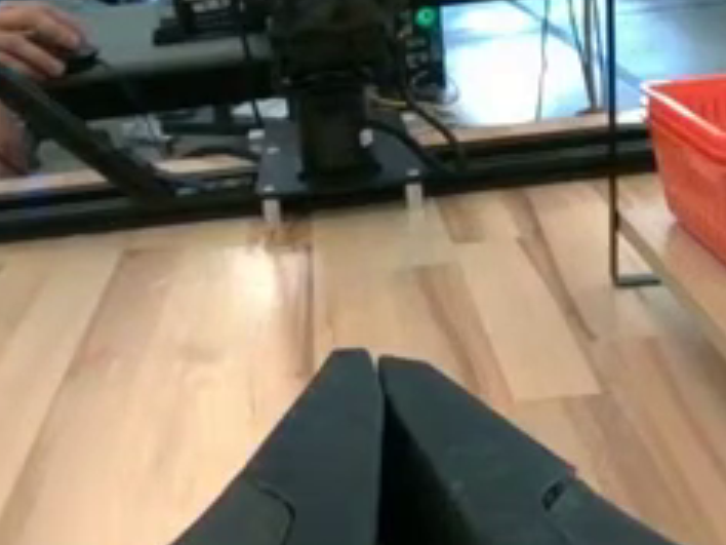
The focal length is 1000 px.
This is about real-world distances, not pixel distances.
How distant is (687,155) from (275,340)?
0.776 ft

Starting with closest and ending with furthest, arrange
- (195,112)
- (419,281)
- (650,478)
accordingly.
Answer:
(650,478) → (419,281) → (195,112)

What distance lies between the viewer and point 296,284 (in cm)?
62.8

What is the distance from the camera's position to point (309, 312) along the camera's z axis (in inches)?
23.15

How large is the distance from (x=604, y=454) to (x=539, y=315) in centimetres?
13.6

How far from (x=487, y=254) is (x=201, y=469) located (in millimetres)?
272

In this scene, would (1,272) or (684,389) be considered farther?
(1,272)

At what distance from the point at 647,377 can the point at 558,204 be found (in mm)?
254

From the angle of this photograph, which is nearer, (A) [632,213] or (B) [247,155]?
(A) [632,213]

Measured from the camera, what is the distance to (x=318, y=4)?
0.544 metres

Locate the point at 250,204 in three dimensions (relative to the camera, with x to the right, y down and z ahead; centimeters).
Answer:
(-8.8, -5.3, 76.6)

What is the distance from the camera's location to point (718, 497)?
15.79 inches

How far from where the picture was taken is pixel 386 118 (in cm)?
84.9

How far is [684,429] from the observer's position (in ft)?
1.461

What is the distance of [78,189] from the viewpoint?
0.802 metres

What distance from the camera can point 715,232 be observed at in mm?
487

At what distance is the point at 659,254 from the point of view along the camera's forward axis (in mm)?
515

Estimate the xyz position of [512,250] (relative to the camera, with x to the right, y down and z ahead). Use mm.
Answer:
(95, -15, 651)

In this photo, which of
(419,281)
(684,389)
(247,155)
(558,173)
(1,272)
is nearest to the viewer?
(684,389)

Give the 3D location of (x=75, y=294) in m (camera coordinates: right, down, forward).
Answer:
(-0.190, 0.014, 0.644)

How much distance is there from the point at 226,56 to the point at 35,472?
0.720 meters

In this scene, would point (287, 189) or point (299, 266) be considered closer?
point (299, 266)

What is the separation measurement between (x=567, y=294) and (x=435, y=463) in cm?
51.1
